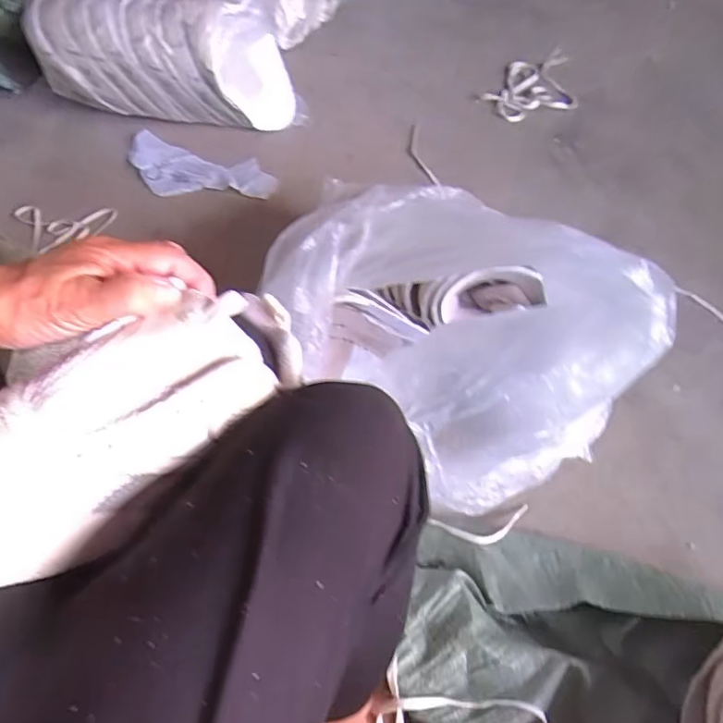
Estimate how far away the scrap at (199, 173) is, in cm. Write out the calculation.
Opposite edges: (127, 153), (274, 193)
True size ≈ 28.0 cm
Size in pixels = sqrt((274 - 127)^2 + (193 - 153)^2) = 152 px
Focal length ≈ 540 px
Depth = focal length * true size / size in pixels = 540 * 28.0 / 152 = 99.5 cm
